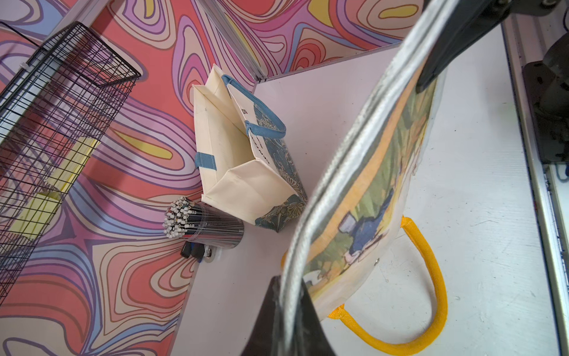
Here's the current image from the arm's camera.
Q1. What is the projected distance from the fingertips to the canvas bag near (252, 184) along the approach direction, in cm?
A1. 24.7 centimetres forward.

Q2. gripper to the canvas bag near (252, 184): go left or go right?
A2. It's left for the canvas bag near (252, 184).

